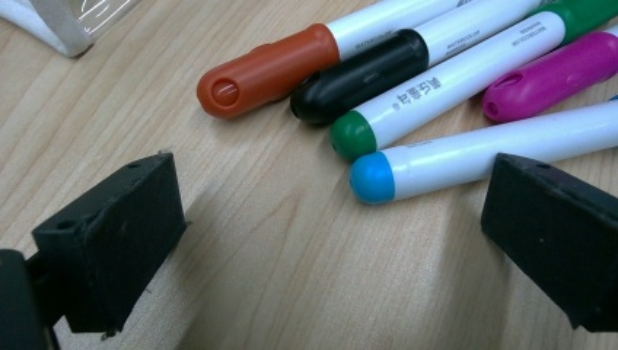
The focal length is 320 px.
What distance is the surface at column 268, row 19 from the camera at? No need to be exact.
Roughly 128 mm
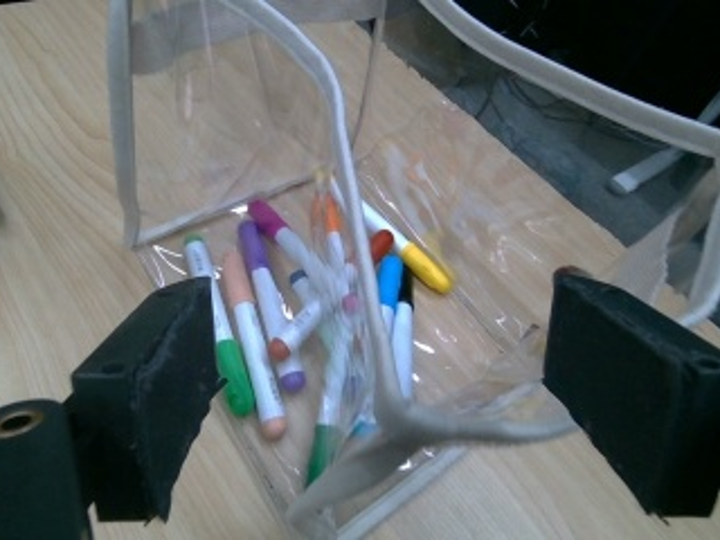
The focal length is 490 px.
What distance is the surface at column 282, row 32 from the camera at? No need to be exact.
Roughly 184 mm
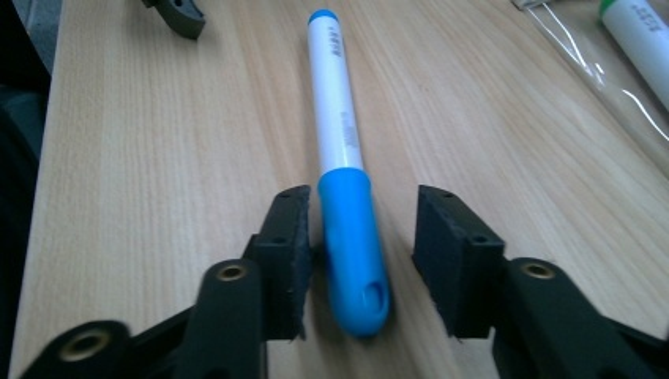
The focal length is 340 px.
What distance is the surface at column 508, row 60 from the camera at? No need to be exact.
Roughly 157 mm
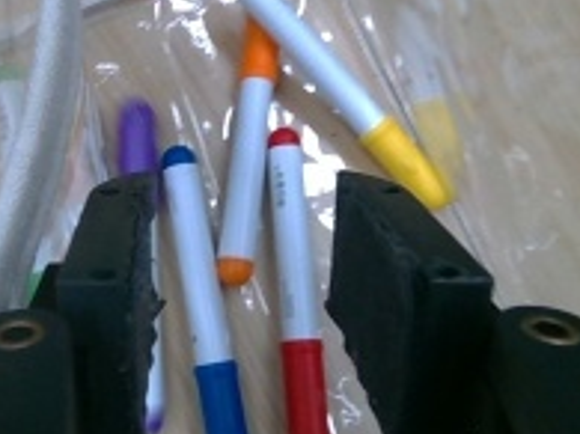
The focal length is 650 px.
What distance is the surface at column 533, row 209 from the camera at? No need to be exact.
Roughly 315 mm
